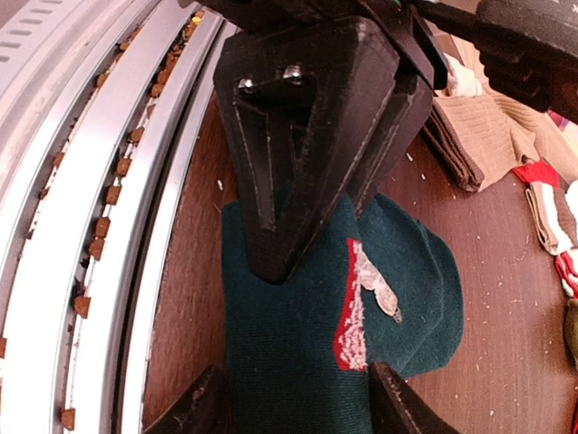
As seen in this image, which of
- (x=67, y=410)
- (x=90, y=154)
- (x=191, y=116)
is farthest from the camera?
(x=191, y=116)

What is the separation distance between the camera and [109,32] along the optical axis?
0.129 m

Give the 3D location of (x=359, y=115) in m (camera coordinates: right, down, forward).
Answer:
(0.019, -0.027, 0.078)

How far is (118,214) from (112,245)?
12 mm

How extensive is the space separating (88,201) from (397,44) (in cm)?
12.0

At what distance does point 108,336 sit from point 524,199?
34.8 centimetres

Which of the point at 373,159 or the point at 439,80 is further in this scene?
the point at 439,80

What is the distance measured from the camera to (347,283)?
86 millimetres

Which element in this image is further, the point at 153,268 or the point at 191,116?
the point at 191,116

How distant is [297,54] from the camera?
80 millimetres

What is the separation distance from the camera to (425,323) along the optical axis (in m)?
0.127

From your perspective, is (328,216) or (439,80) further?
(439,80)

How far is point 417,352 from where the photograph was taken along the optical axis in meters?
0.126

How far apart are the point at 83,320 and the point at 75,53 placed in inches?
5.05

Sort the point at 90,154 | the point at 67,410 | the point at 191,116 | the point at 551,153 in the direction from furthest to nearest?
the point at 551,153
the point at 191,116
the point at 90,154
the point at 67,410

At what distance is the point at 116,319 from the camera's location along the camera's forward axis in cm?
9.1

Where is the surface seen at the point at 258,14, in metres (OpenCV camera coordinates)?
(-0.011, -0.068, 0.088)

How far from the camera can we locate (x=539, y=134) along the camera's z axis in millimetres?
298

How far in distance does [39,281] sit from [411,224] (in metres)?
0.163

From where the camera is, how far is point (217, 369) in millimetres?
90

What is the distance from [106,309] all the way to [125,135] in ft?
0.240

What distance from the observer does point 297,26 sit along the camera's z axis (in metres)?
0.080

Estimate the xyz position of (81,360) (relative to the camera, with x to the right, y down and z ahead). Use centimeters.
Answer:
(-7.1, 4.9, 8.1)
